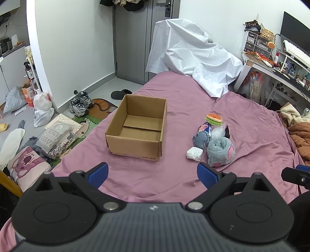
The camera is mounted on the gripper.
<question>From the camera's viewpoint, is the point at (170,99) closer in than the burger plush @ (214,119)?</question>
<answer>no</answer>
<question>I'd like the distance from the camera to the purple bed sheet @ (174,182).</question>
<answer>roughly 38.4 centimetres</answer>
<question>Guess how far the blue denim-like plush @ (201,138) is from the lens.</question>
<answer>roughly 45.0 centimetres</answer>
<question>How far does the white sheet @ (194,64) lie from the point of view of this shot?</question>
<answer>roughly 87.2 centimetres</answer>
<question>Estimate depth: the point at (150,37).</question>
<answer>roughly 127.0 centimetres</answer>
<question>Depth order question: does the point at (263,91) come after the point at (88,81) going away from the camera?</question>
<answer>no</answer>
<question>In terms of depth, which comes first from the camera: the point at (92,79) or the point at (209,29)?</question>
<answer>the point at (209,29)</answer>
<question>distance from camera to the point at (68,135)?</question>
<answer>roughly 101.0 centimetres</answer>
